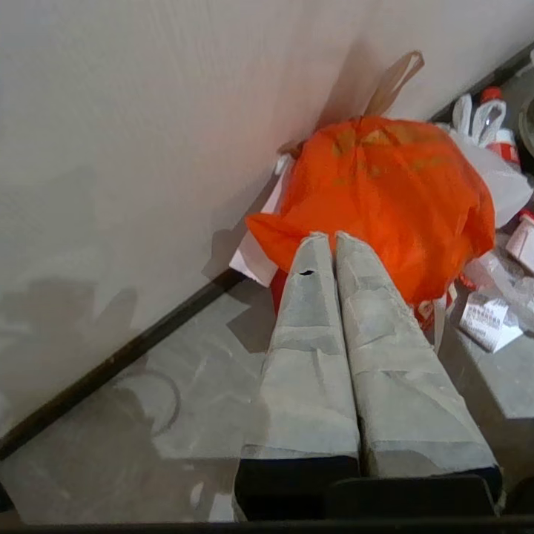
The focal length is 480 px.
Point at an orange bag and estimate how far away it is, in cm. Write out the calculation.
Position in the image: (386, 184)
Edge pixels: (317, 131), (463, 265)
Size in pixels = sqrt((463 - 317)^2 + (265 - 131)^2) = 198 px
Physical size ≈ 19.7 cm
Depth = focal length * physical size / size in pixels = 480 * 19.7 / 198 = 47.8 cm
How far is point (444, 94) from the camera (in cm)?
73.3
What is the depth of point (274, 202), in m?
0.517
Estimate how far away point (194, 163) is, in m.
0.437
